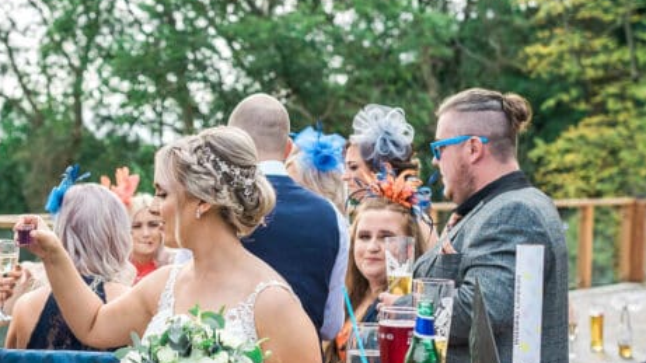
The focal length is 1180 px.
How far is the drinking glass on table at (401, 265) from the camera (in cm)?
351.9
